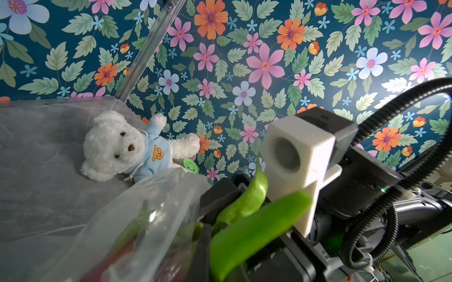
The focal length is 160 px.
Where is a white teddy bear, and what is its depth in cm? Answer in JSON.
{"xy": [121, 149], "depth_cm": 33.4}
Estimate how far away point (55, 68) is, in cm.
38.4
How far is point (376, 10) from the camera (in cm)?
49.1
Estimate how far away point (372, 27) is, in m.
0.503
